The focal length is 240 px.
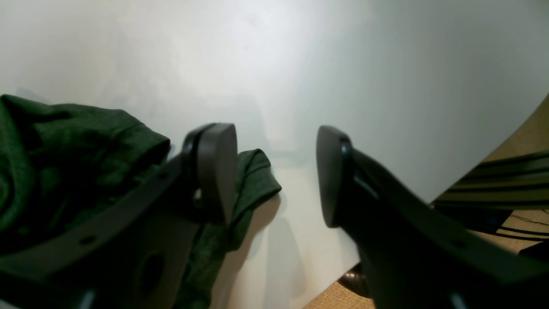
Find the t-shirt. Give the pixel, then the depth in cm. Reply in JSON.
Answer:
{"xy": [64, 141], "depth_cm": 14.5}

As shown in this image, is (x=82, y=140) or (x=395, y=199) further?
(x=82, y=140)

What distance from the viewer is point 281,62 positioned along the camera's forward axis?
0.204 meters

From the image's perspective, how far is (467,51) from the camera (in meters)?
0.222

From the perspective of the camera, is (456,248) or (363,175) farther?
(363,175)

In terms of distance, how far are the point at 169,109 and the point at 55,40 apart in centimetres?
11.4

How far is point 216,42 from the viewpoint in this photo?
0.203 metres

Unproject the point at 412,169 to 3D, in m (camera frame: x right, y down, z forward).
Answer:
(0.114, 0.012, 0.194)

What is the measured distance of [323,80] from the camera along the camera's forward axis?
20.4cm

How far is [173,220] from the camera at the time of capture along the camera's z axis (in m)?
0.077

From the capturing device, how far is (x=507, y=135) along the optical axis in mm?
207

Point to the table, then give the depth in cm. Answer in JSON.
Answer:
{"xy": [300, 64], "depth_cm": 20.5}

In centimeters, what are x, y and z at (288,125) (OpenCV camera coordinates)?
(1.1, -2.4, 19.3)

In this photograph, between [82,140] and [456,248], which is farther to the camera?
[82,140]

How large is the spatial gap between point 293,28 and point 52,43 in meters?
0.203

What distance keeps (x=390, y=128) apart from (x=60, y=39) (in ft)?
0.940

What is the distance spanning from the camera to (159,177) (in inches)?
3.11

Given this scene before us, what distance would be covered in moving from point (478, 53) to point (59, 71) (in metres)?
0.372

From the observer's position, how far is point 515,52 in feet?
0.746
